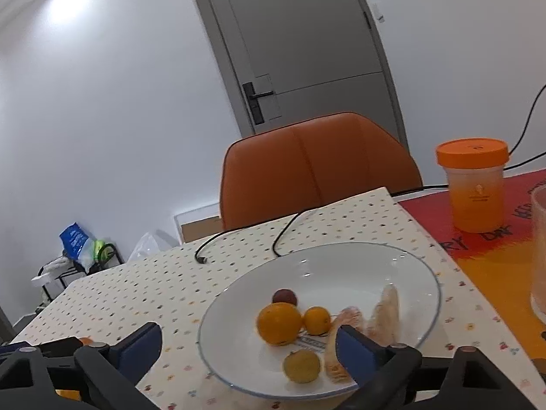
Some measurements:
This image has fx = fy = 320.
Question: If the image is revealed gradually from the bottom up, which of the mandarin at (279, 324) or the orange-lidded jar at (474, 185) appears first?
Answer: the mandarin

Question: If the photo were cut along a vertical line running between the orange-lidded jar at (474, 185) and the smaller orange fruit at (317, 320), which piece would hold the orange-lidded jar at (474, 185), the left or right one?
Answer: right

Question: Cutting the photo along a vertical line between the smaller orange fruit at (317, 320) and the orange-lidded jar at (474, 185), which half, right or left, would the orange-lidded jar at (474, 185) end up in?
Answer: right

